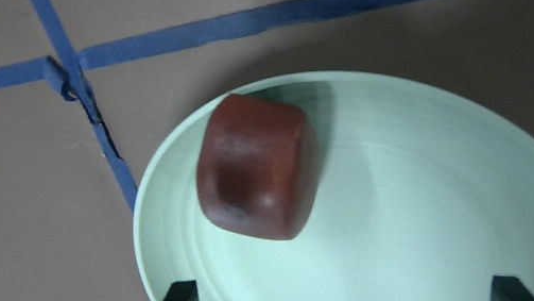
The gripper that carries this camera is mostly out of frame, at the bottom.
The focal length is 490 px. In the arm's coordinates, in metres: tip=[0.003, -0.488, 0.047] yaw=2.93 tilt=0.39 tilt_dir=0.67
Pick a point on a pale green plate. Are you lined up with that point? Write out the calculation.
Pale green plate: at (441, 199)
Where the gripper would land: (364, 203)
Gap right in the image ≈ 0.031 m
Gap up in the image ≈ 0.006 m
Image right, in the arm's axes = (cos(yaw), sin(yaw)) = (cos(2.93), sin(2.93)) = (-0.978, 0.210)
Image up, in the arm's axes = (-sin(yaw), cos(yaw)) = (-0.210, -0.978)
Move = gap right × image right + gap up × image up = 0.031 × (-0.978, 0.210) + 0.006 × (-0.210, -0.978) = (-0.032, 0.001) m
New position = tip + move = (0.003, -0.488) + (-0.032, 0.001) = (-0.029, -0.487) m
Length of the move = √((-0.032)² + 0.001²) = 0.032 m
Lined up (within 0.02 m)? 0.032 ≥ 0.02, so no
